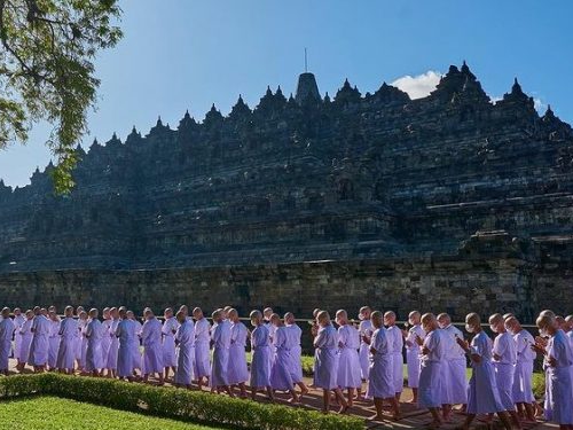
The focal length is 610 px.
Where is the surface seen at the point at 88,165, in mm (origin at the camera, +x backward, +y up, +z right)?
(-54567, 4550, -18222)

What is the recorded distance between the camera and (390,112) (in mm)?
36178

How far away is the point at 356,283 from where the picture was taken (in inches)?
710

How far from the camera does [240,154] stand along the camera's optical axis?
40.3 m

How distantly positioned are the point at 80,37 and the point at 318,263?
1033 centimetres

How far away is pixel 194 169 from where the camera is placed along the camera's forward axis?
42.5 meters

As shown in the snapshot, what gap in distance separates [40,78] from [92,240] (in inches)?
1028

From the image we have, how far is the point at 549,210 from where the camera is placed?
23390mm

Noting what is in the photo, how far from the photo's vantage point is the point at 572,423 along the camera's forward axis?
8.06m

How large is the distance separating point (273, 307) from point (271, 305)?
0.11 meters

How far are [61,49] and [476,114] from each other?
24632 millimetres

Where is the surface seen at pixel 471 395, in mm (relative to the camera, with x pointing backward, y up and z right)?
(-8540, -2468, 2525)

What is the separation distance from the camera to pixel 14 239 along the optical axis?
42.4m

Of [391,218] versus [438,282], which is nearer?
[438,282]

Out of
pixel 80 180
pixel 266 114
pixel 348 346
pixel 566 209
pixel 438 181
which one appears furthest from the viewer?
pixel 80 180

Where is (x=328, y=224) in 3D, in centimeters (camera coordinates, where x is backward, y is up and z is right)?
(-2658, -40, 180)

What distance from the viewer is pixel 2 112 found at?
36.6 ft

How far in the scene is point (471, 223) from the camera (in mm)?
24551

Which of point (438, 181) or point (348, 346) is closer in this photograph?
point (348, 346)

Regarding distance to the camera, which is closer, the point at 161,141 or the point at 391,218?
the point at 391,218

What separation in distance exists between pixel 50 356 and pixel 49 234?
25528mm

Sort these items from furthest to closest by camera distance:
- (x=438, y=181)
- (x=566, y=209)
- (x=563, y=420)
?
1. (x=438, y=181)
2. (x=566, y=209)
3. (x=563, y=420)

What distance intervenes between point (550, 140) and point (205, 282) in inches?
633
